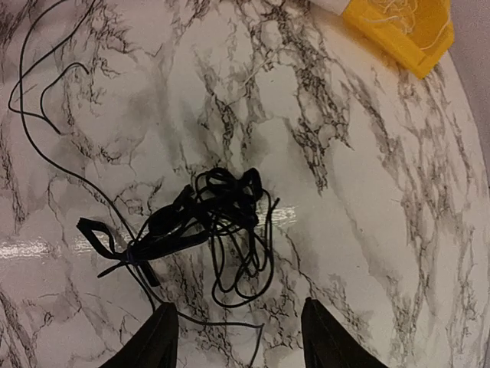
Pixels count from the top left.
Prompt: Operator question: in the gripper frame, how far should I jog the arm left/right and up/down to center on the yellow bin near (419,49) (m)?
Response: 0.203 m to the right / 0.124 m up

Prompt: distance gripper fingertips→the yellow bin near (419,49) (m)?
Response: 0.312 m

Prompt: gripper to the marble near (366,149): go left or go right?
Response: Right

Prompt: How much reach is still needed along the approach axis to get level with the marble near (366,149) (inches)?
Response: 6.6 in

